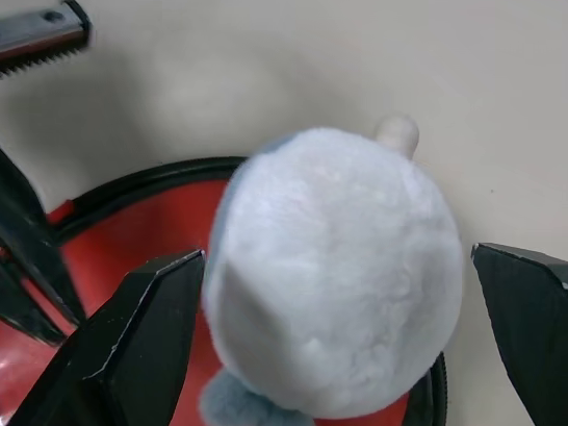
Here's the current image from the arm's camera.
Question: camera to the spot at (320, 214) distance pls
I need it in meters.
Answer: 0.114 meters

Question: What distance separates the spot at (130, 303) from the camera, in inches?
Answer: 2.8 inches

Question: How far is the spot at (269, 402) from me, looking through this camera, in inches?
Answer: 4.5 inches

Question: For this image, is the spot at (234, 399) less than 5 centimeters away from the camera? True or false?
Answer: false

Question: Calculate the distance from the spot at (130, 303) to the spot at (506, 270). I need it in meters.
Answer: 0.078 meters

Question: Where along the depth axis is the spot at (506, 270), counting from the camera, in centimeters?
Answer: 9.0 centimeters

